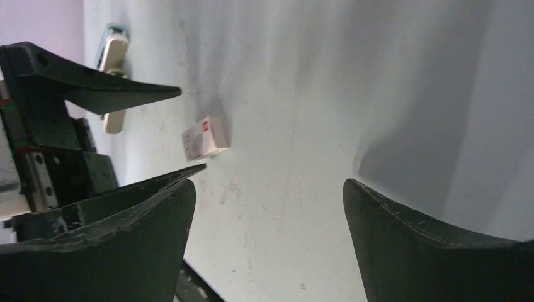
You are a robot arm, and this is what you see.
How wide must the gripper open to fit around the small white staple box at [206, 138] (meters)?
0.033
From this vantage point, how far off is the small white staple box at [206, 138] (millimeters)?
237
